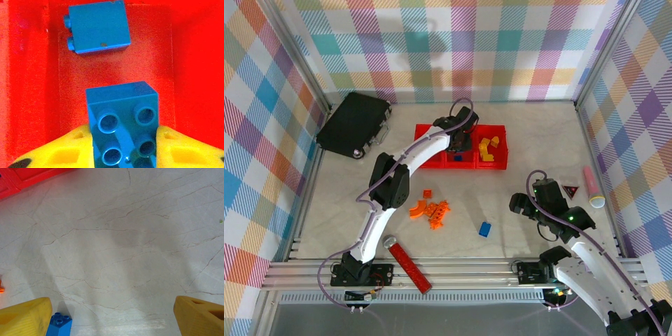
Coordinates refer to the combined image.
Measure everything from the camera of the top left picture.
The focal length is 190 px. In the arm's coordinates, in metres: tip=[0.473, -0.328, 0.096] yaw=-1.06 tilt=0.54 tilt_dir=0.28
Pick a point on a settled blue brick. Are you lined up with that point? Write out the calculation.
Settled blue brick: pixel (98, 27)
Where the gripper would land: (124, 138)
Gap right in the picture: about -0.013 m
Gap up in the picture: about 0.065 m
Picture right, in the arm's axes = (cos(yaw), sin(yaw)) = (cos(-1.06), sin(-1.06)) = (0.489, -0.872)
Picture up, in the arm's axes = (-sin(yaw), cos(yaw)) = (0.872, 0.489)
Move = gap right * picture right + gap up * picture up = -0.013 * (0.489, -0.872) + 0.065 * (0.872, 0.489) = (0.050, 0.043) m
New position = tip + move = (0.473, -0.328) + (0.050, 0.043) = (0.523, -0.285) m
Length of the move = sqrt(0.050^2 + 0.043^2) = 0.066 m
Lined up (within 0.02 m)? 0.066 >= 0.02, so no
